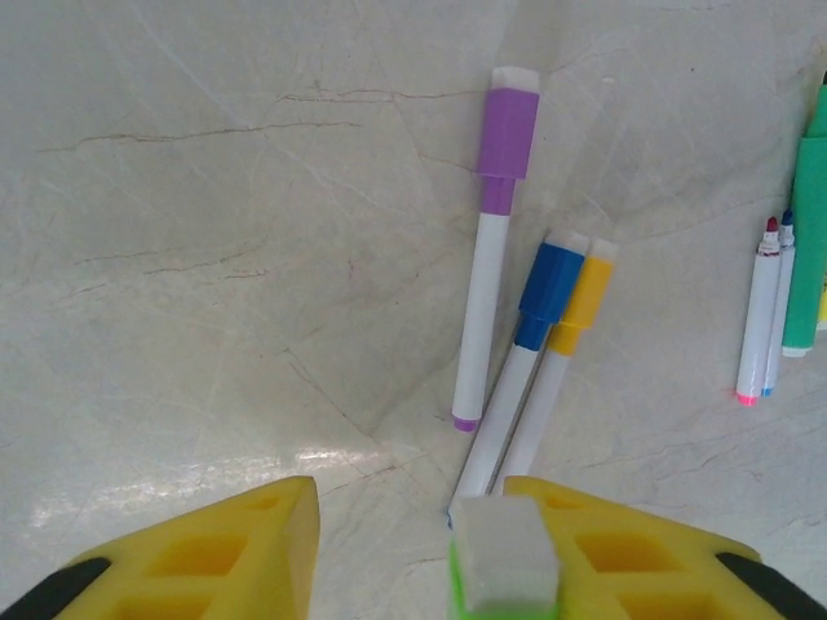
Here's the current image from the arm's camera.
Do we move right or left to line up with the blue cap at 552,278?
Right.

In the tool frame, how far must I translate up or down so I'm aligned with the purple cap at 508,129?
Up: 56 millimetres.

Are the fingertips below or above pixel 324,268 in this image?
Below.

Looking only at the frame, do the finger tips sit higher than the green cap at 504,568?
Yes.

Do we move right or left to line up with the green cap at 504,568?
Right.

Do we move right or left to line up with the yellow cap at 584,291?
Right.

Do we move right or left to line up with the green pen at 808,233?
Right.

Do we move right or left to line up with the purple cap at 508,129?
Right.

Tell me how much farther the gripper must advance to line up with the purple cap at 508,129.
About 82 millimetres.

